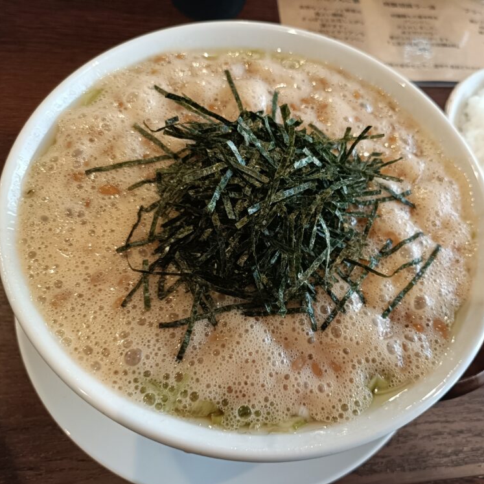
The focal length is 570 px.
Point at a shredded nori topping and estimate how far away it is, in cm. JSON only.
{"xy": [260, 214], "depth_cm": 22.0}
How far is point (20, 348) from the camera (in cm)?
25.7
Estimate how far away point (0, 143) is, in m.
0.310
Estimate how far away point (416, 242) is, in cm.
25.3
